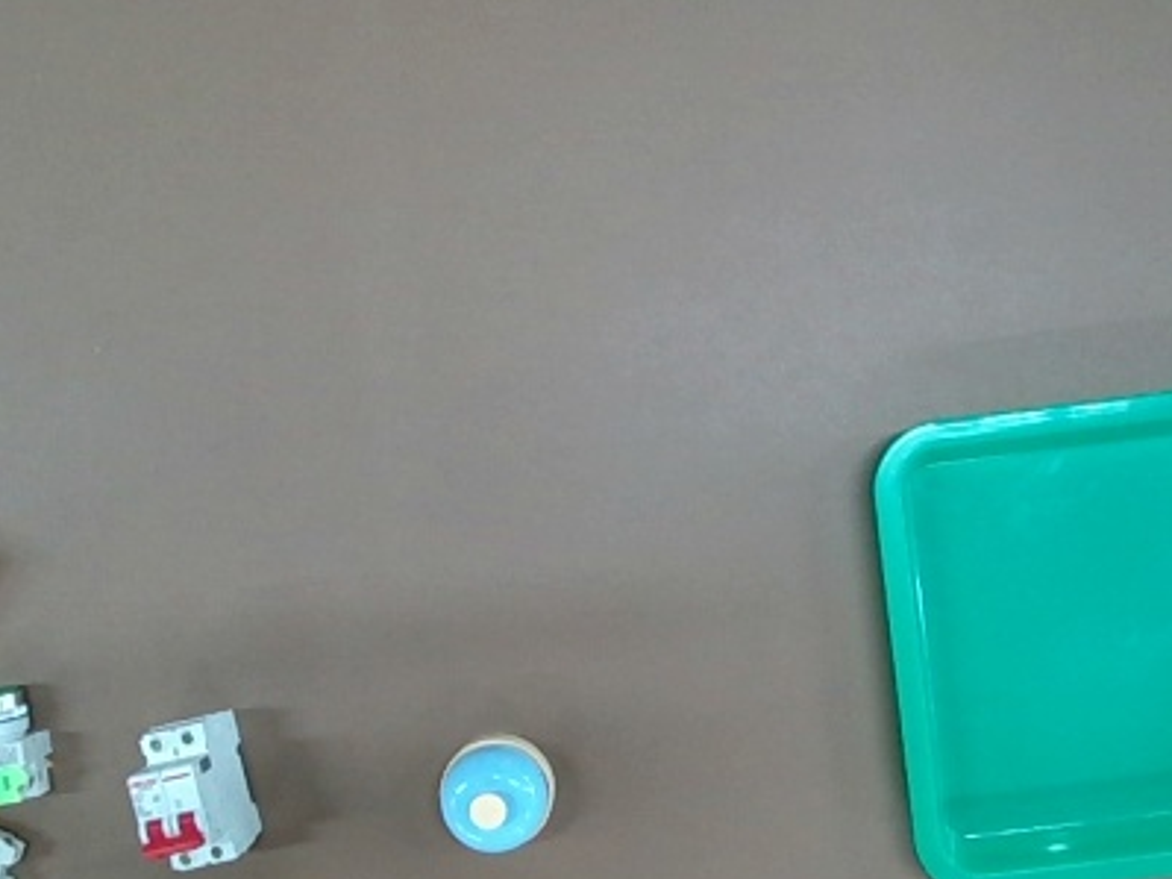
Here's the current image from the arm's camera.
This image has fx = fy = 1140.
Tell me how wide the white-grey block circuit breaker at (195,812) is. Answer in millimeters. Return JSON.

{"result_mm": 59}

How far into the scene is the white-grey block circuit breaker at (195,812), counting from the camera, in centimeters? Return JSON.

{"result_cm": 59}

